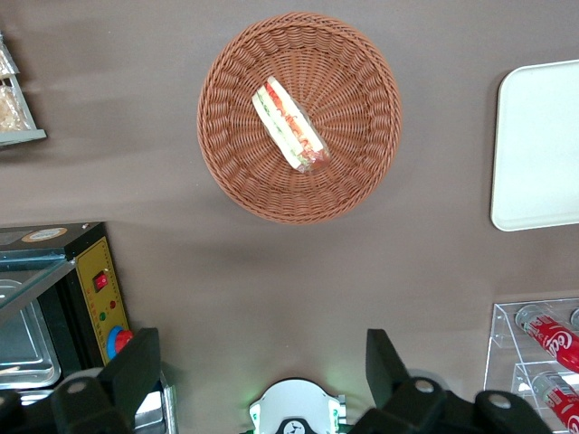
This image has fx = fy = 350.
* **closest between the spot at pixel [425, 354] and the spot at pixel [180, 59]:** the spot at pixel [180, 59]
* **farthest of the spot at pixel [511, 372] and the spot at pixel [99, 103]:** the spot at pixel [511, 372]
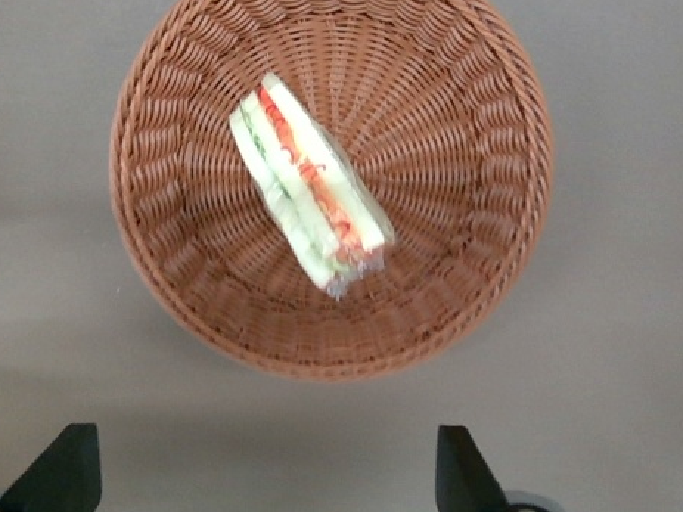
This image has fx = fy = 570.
* **closest between the spot at pixel [500, 437] and the spot at pixel [201, 43]:** the spot at pixel [201, 43]
